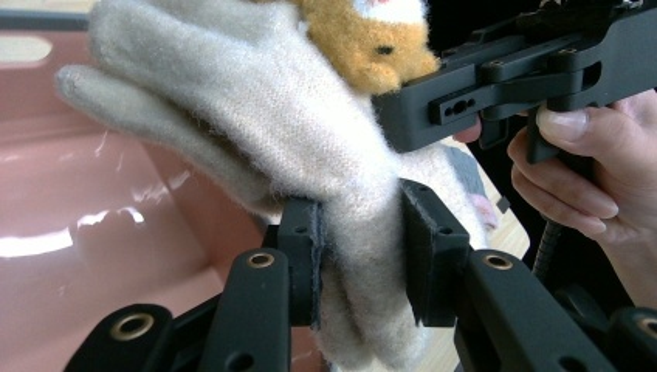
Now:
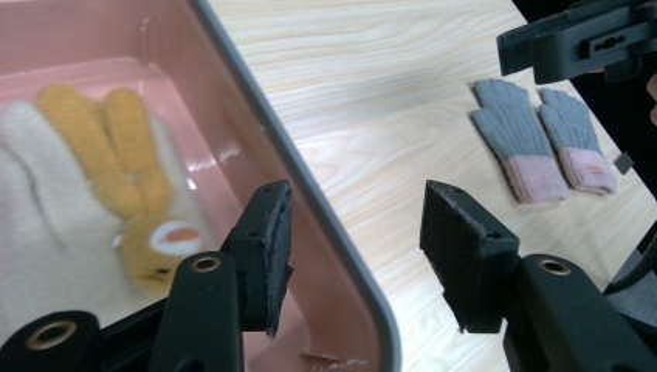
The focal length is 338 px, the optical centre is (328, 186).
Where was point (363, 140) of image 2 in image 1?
hidden
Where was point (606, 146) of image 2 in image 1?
[490, 191]
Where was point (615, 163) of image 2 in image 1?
[497, 205]
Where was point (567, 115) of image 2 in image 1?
[461, 166]
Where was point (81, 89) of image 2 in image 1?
[47, 139]
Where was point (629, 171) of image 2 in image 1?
[507, 211]
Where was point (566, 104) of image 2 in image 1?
[459, 158]
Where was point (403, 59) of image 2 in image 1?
hidden
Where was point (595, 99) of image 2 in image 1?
[481, 154]
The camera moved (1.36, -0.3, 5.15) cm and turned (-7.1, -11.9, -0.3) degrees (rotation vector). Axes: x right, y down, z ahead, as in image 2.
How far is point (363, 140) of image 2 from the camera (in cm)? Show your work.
Match in image 1: hidden, so can't triangulate
Depth ≈ 30.3 cm
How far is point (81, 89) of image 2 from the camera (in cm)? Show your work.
Match in image 1: (47, 139)
Lens distortion: small
Without the rotation = (47, 139) rotated by (7.1, 11.9, 0.3) degrees = (145, 103)
Parallax in x = 145 - 81 = 64 px
Pixels from centre = 145 - 328 = -183 px
Depth = (focal length * move right - pixels from centre * move ahead) / parallax = (338 * 1.36 - (-183) * 5.15) / 64 = (459.68 - (-942.45)) / 64 = 1402.13 / 64 = 21.9 cm
